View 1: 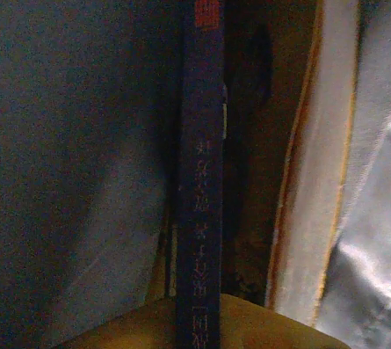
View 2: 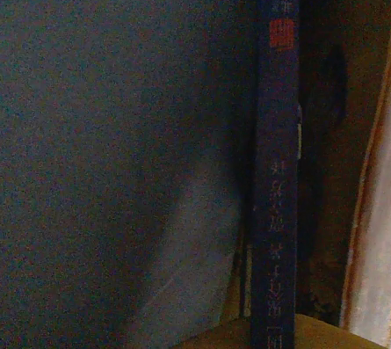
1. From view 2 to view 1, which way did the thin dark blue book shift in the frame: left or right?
left
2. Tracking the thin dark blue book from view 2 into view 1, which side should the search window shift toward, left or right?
left
